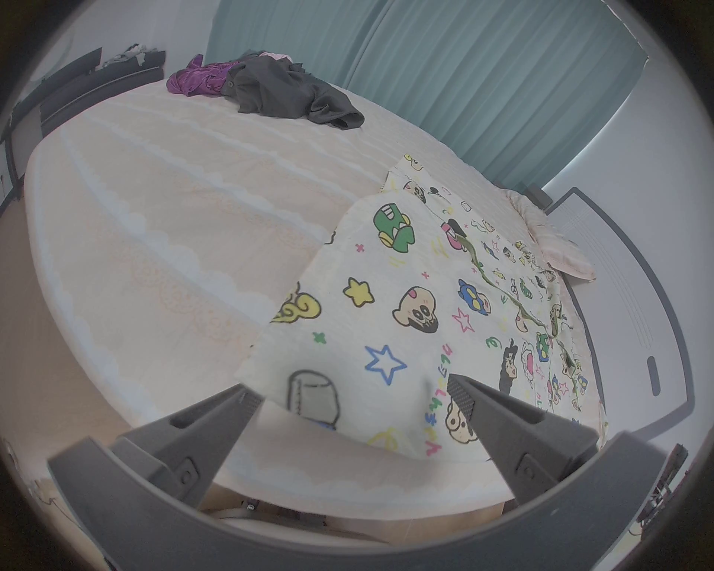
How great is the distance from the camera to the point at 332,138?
0.893ft

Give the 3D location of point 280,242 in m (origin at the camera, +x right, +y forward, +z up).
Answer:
(-0.054, 0.130, 0.031)

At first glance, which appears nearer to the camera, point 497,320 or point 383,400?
point 383,400

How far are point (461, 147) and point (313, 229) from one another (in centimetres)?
161.7

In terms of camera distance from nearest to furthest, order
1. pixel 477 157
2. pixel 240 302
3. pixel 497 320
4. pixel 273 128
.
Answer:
pixel 240 302
pixel 497 320
pixel 273 128
pixel 477 157

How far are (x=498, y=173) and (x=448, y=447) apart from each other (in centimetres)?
186.3

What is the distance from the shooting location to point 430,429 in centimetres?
9.9

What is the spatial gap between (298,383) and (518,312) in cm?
29.5

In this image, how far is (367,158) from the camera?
10.89 inches

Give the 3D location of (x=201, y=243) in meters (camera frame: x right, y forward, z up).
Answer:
(-0.101, 0.104, 0.028)

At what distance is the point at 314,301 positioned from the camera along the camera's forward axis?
115mm

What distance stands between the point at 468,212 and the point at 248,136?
39.4cm

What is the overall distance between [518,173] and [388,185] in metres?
1.795

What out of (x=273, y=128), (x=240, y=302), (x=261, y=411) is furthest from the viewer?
(x=273, y=128)

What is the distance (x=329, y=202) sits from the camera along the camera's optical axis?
176mm

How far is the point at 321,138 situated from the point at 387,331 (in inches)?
11.97

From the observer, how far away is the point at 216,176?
13.7 centimetres

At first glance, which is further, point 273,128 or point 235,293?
point 273,128

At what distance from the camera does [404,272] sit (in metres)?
0.163

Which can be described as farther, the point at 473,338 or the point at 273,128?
the point at 273,128

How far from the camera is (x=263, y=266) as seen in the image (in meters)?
0.115

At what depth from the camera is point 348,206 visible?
185mm

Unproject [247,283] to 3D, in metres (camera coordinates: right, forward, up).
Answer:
(-0.064, 0.105, 0.001)
